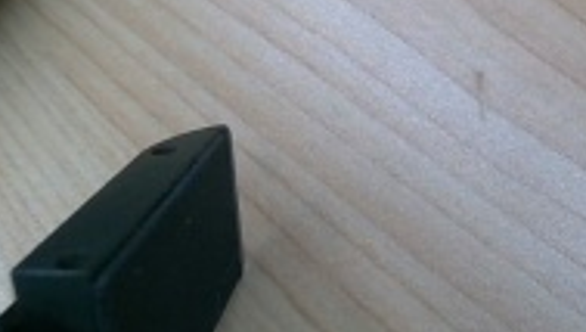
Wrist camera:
> What's the camera depth reading for pixel <255, 243> (cm)? Round it.
11 centimetres
> distance from pixel <293, 330> to pixel <187, 97> (cm)? Round it.
5 centimetres
> For the log: distance between pixel <497, 66> and pixel <255, 243> (cm)? Round it.
5 centimetres
> Could you check if pixel <187, 97> is closer to the camera than 20 centimetres? Write 1 for yes and 0 for no.
1
> What's the distance from my viewpoint to pixel <578, 324> (cm)? Round it.
9 centimetres
> What distance separates pixel <258, 280> from the camera (cm)? Round it.
11 centimetres
> What depth would a depth sensor at the camera report for pixel <451, 184> (cm)? Round it.
11 centimetres
> Let me know the depth of pixel <497, 66>. In cm, please. Round it.
11 centimetres
